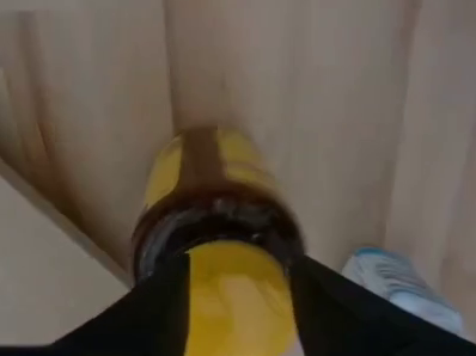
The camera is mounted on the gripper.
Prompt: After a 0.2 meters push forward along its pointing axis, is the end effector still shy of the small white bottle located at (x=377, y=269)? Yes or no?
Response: No

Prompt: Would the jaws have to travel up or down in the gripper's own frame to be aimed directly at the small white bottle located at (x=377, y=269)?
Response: Down

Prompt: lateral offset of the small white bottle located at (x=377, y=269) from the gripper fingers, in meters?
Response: 0.099 meters to the right

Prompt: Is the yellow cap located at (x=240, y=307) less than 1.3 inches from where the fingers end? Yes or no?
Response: Yes

